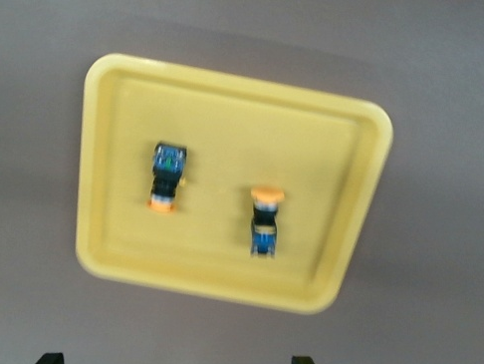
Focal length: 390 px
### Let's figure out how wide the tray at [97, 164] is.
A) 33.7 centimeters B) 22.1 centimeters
A)

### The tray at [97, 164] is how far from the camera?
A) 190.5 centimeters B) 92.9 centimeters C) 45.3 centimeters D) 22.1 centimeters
C)

